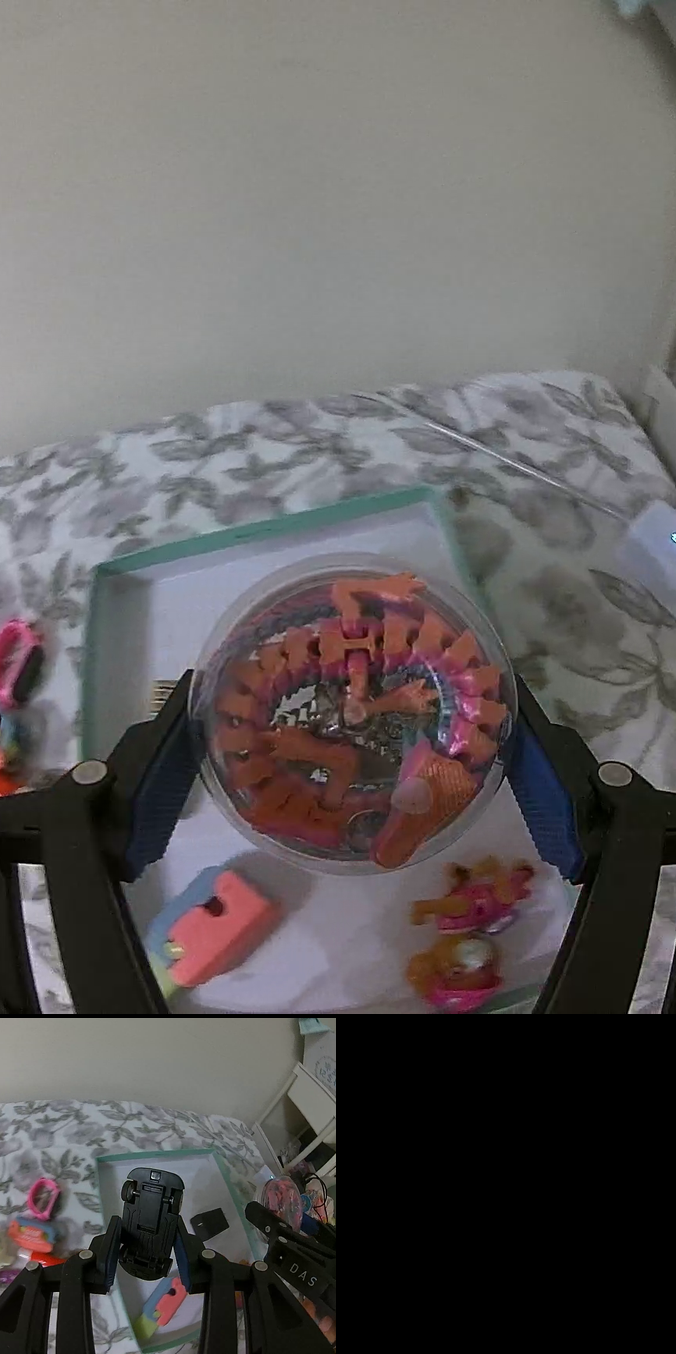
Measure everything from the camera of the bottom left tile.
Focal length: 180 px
Operator: the black toy car at (150, 1222), width
Give it in centimeters.
Robot: The black toy car at (150, 1222) is approximately 3.3cm in width.
Operator: Say the depth of the black toy car at (150, 1222). Give it in centimeters.
Robot: Along the camera's viewing axis, the black toy car at (150, 1222) is 10.2cm out.
